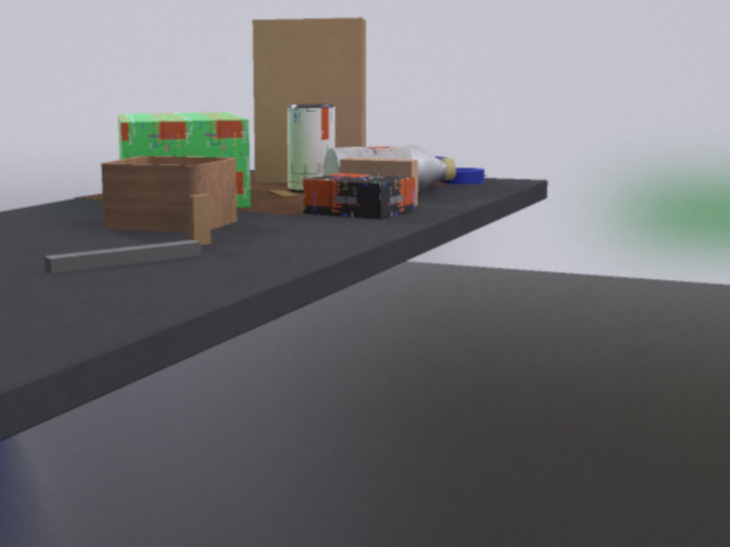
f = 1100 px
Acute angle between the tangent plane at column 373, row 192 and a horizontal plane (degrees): 90 deg
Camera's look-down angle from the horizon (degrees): 11 deg
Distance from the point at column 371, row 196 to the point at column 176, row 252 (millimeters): 323 millimetres
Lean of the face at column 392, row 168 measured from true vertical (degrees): 0 deg
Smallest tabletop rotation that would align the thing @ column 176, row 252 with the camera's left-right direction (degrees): 38 deg
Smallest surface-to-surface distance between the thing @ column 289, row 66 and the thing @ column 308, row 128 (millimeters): 72 millimetres
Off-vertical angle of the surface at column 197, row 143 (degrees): 0 deg
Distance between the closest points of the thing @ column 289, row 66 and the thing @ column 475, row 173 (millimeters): 116 millimetres
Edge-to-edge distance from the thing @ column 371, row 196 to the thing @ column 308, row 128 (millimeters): 148 millimetres
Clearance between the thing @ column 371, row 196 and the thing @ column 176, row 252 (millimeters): 292 millimetres
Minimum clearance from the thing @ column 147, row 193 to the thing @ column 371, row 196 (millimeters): 93 millimetres
